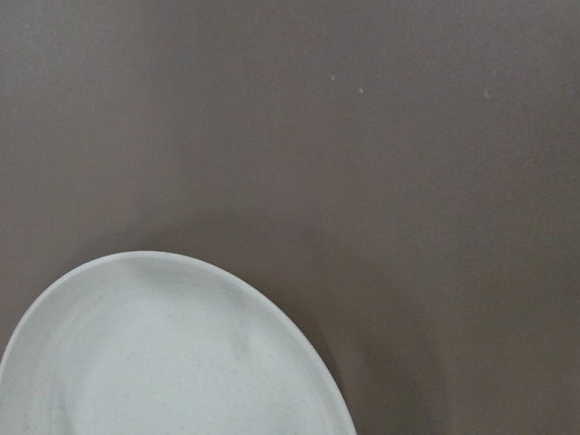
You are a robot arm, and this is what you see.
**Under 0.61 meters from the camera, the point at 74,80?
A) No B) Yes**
B)

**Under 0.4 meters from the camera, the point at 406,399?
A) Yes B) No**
A)

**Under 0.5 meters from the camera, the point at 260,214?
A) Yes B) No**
A)

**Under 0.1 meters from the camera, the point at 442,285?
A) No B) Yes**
A)

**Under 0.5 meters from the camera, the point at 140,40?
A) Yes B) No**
A)

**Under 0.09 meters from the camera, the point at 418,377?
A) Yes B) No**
B)

